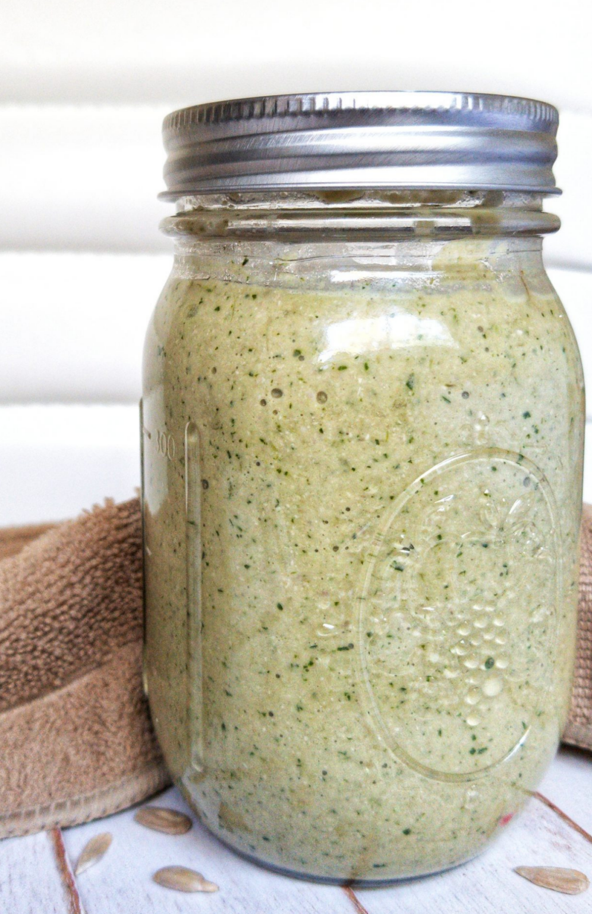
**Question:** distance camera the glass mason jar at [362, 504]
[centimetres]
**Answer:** 25.5 cm

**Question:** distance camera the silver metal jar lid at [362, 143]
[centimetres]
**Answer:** 24.5 cm

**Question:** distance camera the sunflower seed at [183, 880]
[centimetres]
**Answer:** 28.2 cm

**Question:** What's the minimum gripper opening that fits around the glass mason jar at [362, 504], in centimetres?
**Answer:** 7.5 cm

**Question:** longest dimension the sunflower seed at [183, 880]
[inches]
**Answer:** 0.5 in

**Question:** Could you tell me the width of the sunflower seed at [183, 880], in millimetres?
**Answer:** 5 mm

